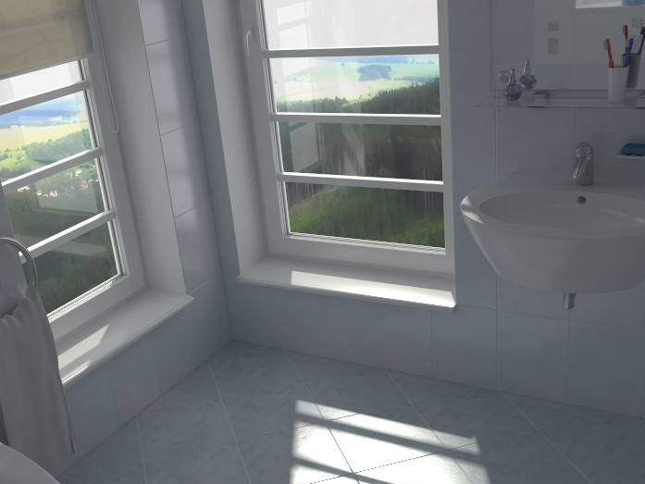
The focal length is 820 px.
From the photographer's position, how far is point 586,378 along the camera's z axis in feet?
9.50

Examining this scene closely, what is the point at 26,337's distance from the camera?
2.53 m

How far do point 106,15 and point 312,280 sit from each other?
1291 millimetres

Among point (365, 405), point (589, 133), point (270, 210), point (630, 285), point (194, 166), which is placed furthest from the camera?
point (270, 210)

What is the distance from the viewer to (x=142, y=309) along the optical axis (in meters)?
3.25

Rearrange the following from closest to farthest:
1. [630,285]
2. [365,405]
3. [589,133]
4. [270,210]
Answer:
[630,285]
[589,133]
[365,405]
[270,210]

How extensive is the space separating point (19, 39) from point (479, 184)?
1615 millimetres

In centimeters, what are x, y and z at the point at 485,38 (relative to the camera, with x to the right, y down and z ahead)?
(51, -64, 265)

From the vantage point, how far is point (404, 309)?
3.16 meters

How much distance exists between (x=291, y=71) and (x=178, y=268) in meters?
0.91

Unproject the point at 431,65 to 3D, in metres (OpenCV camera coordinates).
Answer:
(0.39, -0.63, 2.99)

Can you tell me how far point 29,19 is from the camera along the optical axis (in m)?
2.74

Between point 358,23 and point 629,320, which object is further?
point 358,23

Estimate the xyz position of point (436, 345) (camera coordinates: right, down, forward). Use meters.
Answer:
(0.43, 0.40, 3.15)

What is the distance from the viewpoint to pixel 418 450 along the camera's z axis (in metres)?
2.78

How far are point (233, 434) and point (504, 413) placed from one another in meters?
0.98

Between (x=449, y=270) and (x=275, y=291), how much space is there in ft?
2.40

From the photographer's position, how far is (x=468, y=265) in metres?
2.96

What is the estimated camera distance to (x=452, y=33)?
2.70 meters

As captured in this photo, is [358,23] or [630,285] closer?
[630,285]

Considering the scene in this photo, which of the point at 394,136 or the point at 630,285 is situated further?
the point at 394,136

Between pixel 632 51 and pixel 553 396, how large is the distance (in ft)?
4.03

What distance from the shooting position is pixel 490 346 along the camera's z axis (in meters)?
3.03
